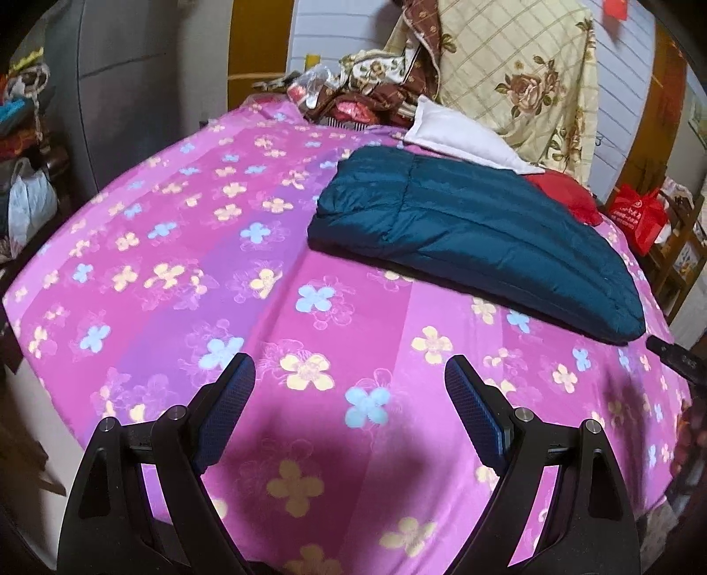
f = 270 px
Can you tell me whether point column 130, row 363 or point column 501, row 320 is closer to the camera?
Point column 130, row 363
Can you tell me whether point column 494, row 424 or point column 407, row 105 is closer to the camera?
Point column 494, row 424
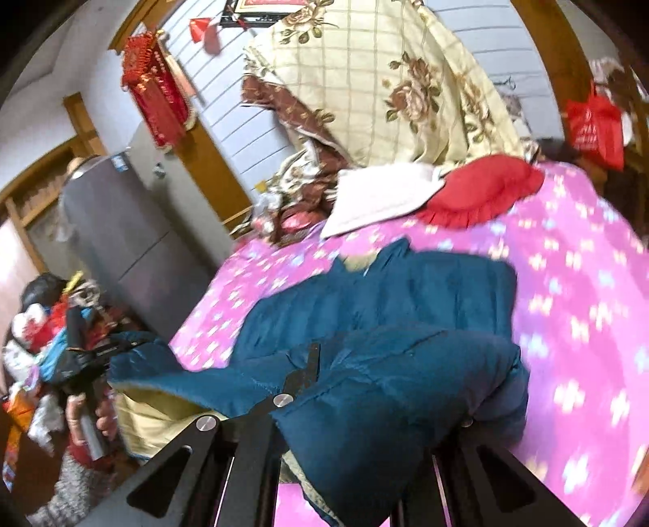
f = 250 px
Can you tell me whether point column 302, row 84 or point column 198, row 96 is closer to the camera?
Point column 302, row 84
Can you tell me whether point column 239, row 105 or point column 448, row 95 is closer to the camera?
Point column 448, row 95
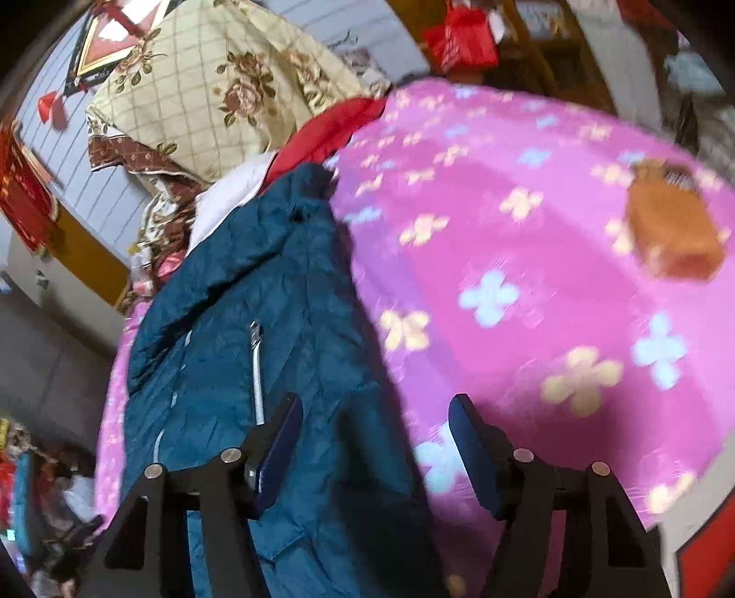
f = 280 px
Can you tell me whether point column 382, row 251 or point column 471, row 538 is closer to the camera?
Point column 471, row 538
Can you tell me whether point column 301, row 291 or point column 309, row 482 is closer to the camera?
Point column 309, row 482
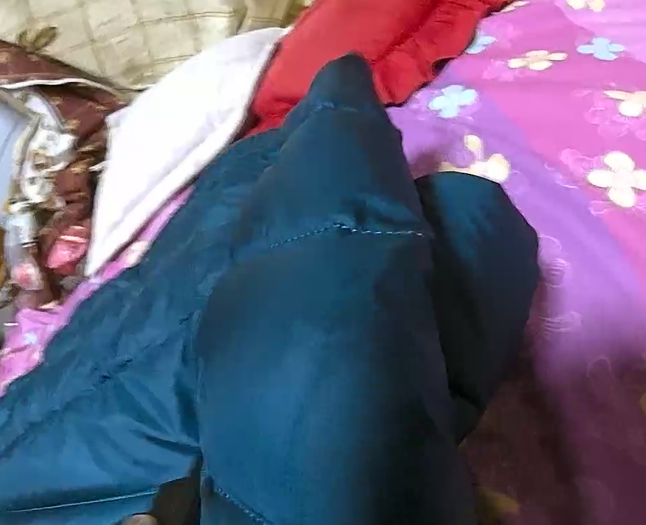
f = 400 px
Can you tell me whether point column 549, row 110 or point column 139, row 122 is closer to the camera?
Point column 549, row 110
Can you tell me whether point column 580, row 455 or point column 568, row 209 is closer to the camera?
Point column 580, row 455
